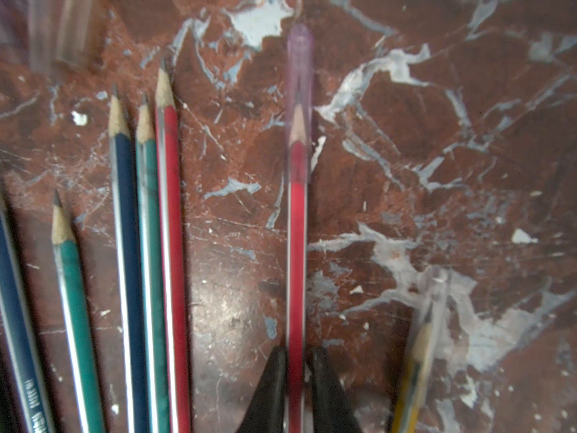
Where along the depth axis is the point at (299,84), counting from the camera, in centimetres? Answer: 8.6 cm
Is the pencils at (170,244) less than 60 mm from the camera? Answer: no
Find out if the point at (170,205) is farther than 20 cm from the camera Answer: no
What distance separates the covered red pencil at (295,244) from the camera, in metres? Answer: 0.089 m
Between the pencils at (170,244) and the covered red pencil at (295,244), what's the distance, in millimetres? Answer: 48 mm
